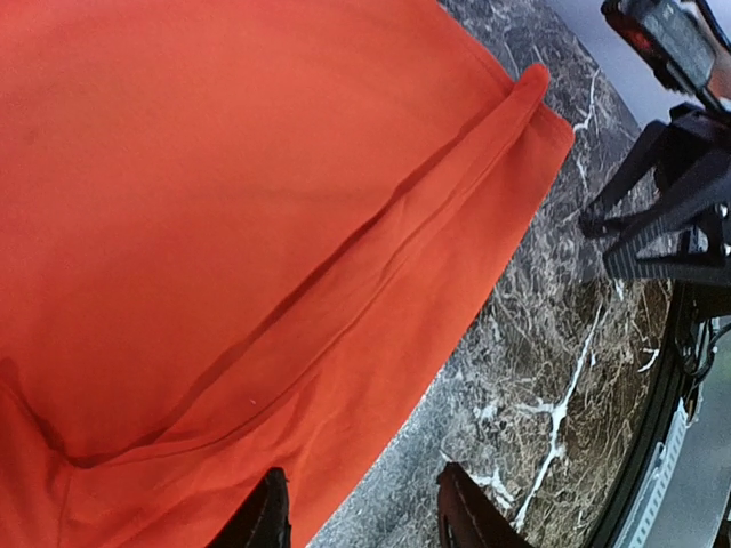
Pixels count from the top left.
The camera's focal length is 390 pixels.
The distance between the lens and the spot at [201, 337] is 0.15 m.
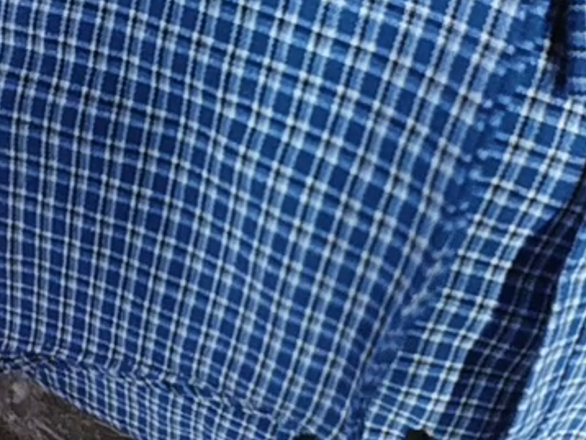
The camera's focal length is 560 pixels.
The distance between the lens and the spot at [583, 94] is 0.08 m.
